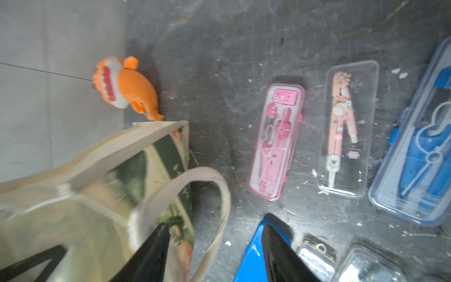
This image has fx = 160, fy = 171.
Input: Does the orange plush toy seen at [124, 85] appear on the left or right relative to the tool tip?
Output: left
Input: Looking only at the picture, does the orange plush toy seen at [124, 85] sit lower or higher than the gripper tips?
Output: higher
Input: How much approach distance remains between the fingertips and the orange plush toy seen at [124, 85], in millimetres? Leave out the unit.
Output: 320
